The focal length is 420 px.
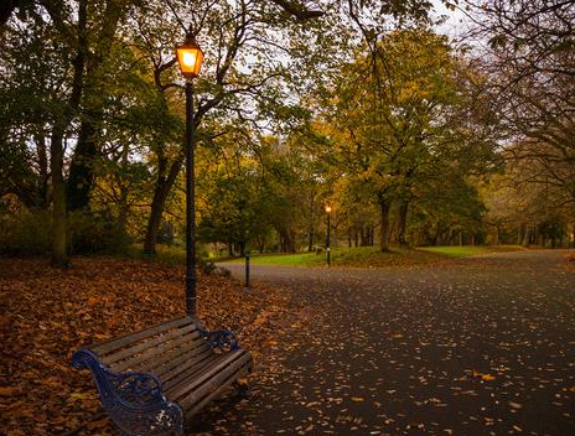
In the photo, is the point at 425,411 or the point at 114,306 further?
the point at 114,306

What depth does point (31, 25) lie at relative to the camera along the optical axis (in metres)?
6.78

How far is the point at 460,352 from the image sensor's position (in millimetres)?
6417

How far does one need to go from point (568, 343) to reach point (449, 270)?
14678 millimetres

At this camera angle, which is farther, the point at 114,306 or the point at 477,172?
the point at 477,172

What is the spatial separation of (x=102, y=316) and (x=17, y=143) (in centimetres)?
453

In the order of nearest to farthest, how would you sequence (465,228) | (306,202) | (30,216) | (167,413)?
(167,413)
(30,216)
(306,202)
(465,228)

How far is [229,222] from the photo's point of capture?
134 ft

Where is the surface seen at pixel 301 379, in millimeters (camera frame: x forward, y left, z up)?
(5448, -194, -2177)

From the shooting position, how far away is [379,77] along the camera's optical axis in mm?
7813

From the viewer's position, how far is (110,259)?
12.6 m

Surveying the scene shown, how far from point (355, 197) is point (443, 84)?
29.2ft

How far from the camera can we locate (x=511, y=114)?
15.8 metres

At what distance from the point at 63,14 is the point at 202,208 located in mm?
18006

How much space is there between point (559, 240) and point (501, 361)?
73029 mm

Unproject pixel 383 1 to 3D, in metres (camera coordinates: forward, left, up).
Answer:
(6.37, -1.44, 3.21)

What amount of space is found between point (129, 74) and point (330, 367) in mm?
8587

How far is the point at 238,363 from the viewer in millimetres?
4958

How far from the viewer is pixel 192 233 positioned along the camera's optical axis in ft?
22.6

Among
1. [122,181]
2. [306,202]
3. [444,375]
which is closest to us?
[444,375]

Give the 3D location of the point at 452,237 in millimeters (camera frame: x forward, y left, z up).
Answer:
(66946, -27195, -3200)

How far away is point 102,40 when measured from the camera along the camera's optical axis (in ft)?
31.8

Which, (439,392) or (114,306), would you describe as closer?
(439,392)
